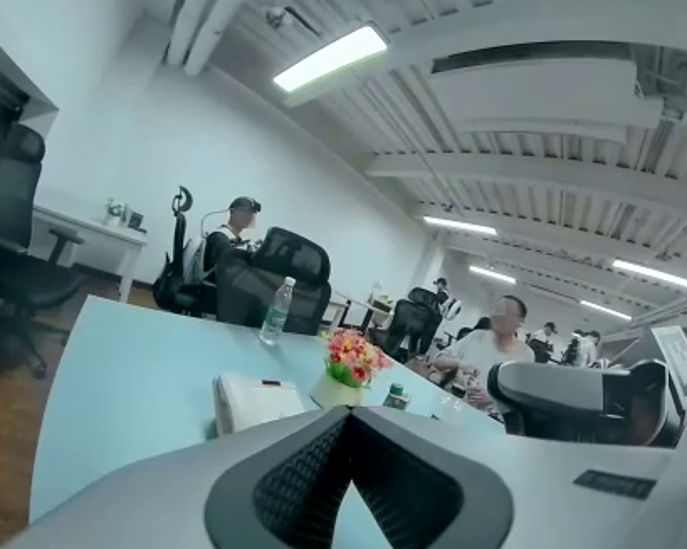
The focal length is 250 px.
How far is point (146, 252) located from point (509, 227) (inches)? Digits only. 217.1
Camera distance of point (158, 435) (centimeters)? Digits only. 29.5
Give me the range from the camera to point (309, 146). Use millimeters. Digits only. 3410
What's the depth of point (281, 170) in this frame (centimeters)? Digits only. 323.6
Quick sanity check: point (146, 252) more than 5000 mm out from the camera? nope
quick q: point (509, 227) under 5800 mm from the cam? yep
